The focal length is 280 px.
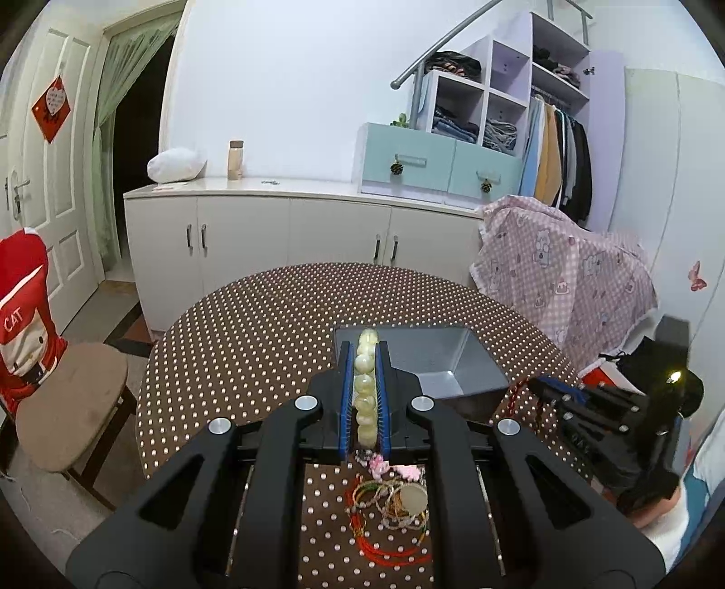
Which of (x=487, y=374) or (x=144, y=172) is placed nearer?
(x=487, y=374)

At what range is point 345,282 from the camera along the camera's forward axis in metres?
0.477

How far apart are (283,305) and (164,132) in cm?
149.4

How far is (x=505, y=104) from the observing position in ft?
3.356

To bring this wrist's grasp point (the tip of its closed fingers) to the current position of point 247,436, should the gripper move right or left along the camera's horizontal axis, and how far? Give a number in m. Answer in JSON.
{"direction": "left", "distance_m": 0.031}

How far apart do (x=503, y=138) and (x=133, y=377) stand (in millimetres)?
2026

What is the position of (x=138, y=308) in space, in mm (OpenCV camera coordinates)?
(-1423, 175, 1338)

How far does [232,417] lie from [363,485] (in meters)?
0.127

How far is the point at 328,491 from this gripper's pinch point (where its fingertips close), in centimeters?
12.6

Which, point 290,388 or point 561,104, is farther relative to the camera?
point 561,104

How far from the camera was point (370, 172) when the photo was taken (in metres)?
1.030

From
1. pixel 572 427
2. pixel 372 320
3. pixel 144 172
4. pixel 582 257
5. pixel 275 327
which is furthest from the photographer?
pixel 144 172

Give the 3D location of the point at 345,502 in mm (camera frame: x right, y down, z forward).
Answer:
(-13, 159, 155)

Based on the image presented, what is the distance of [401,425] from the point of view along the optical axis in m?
0.066

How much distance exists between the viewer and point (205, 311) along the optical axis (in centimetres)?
34.1

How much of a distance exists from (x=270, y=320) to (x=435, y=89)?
1.088 m

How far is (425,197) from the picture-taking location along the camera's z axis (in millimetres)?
1103

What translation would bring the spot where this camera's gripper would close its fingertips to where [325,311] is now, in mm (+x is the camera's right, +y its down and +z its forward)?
(-54, 8, 256)

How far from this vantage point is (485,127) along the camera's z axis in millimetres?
1039

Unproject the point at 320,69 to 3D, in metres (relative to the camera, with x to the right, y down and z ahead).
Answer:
(-0.223, -1.057, 1.098)

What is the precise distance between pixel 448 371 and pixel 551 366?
16.5 cm

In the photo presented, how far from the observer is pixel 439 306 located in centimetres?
44.4

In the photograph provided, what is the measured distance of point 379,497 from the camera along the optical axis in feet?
0.521

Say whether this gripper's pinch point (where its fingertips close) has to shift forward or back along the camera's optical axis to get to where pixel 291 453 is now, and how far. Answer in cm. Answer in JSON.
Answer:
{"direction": "back", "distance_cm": 7.8}

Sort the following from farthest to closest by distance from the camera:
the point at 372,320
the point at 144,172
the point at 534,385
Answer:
the point at 144,172, the point at 372,320, the point at 534,385

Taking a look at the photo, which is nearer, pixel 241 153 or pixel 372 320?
pixel 372 320

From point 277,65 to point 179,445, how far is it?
1542mm
